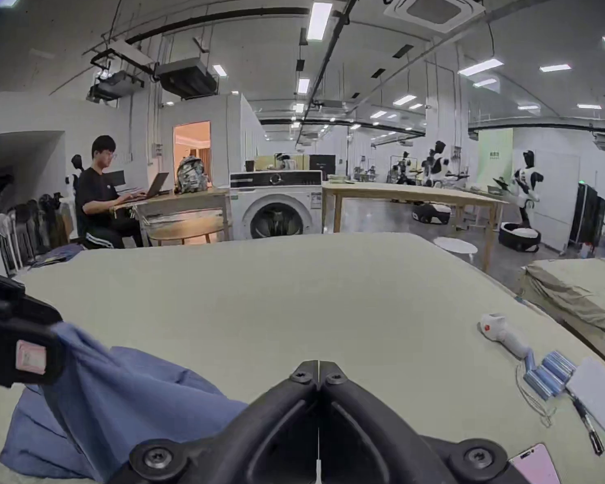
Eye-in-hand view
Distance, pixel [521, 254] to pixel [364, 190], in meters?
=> approximately 3.04 meters
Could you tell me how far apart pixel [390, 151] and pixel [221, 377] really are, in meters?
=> approximately 8.51 meters
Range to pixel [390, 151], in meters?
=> approximately 7.43 meters
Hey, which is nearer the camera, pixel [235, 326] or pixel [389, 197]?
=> pixel [235, 326]
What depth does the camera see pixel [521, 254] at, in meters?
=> approximately 2.43 meters
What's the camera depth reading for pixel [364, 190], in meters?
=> approximately 1.49 meters
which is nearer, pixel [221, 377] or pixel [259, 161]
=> pixel [221, 377]
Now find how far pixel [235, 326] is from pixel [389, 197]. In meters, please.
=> approximately 1.39 meters
